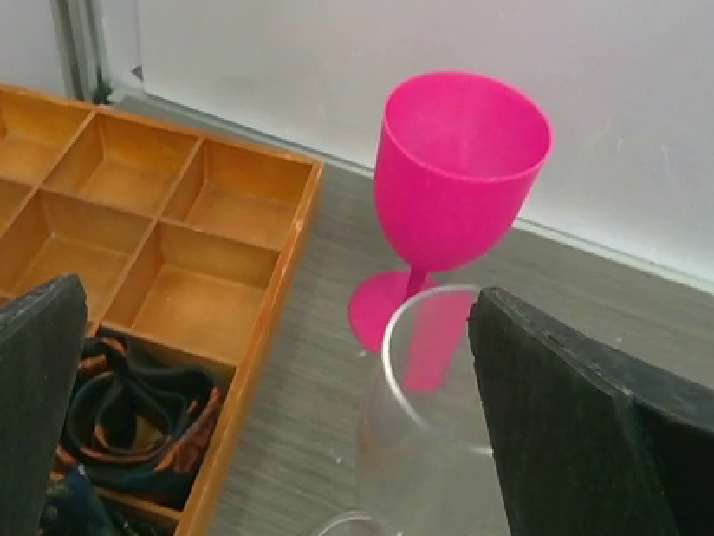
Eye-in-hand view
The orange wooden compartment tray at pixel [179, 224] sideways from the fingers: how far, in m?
0.07 meters to the left
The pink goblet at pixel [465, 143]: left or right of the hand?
right
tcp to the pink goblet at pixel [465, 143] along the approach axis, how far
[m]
~0.19 meters
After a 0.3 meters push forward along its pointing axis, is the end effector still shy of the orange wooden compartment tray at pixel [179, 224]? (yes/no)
no
